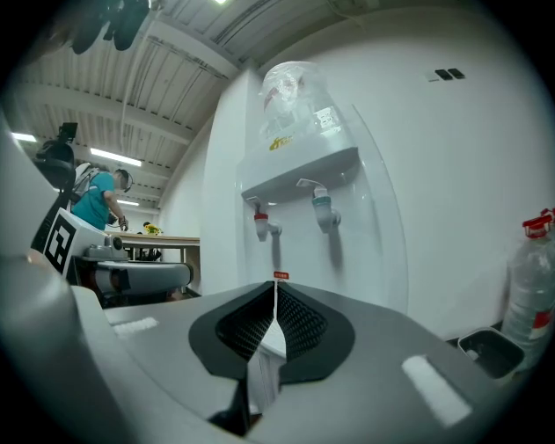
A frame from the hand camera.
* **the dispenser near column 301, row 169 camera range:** 0.7 ft
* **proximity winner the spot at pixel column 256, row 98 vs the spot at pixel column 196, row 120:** the spot at pixel column 256, row 98
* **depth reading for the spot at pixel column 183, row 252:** 5.8 ft
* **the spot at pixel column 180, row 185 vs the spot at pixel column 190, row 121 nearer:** the spot at pixel column 190, row 121
